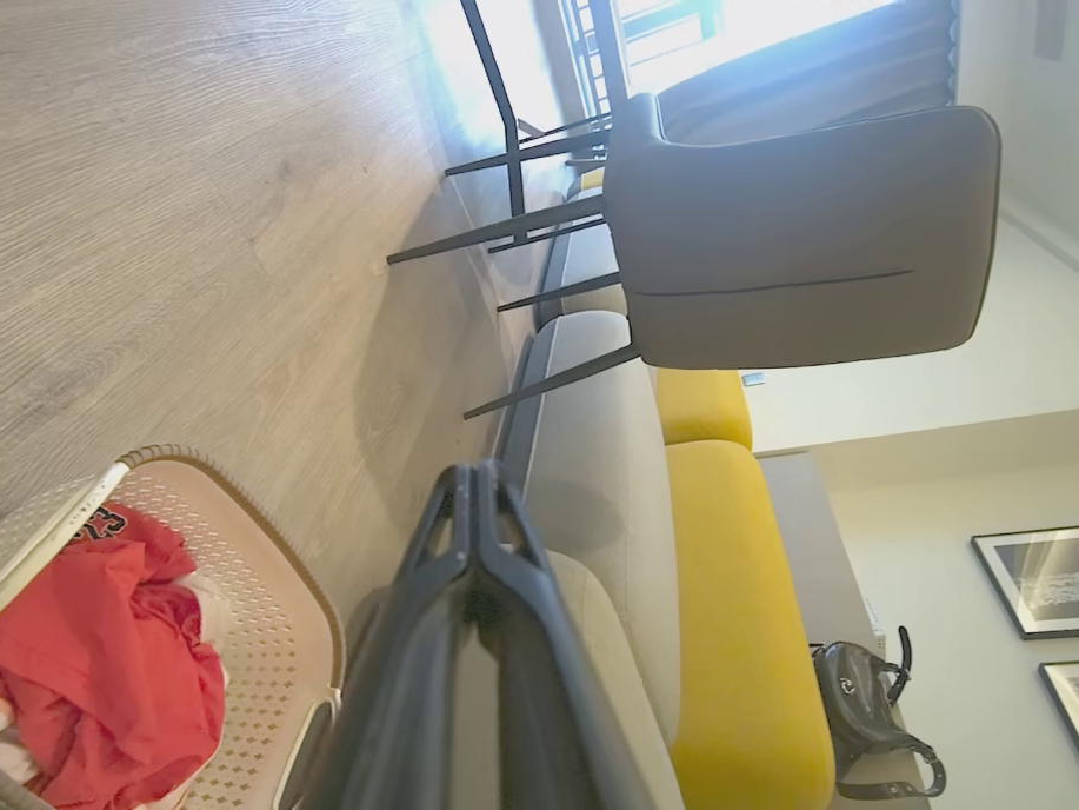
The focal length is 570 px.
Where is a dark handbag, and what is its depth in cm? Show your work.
Position in the image: (870, 718)
Opposite edges: (866, 649), (895, 798)
Apparent size = sqrt((895 - 866)^2 + (798 - 649)^2) = 152 px
True size: about 40.7 cm
Distance = focal length * true size / apparent size = 570 * 40.7 / 152 = 152.6 cm
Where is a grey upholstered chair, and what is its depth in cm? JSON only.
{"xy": [798, 237], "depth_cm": 87.3}
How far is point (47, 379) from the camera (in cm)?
47.8
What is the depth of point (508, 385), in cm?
162.8
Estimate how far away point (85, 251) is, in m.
0.53
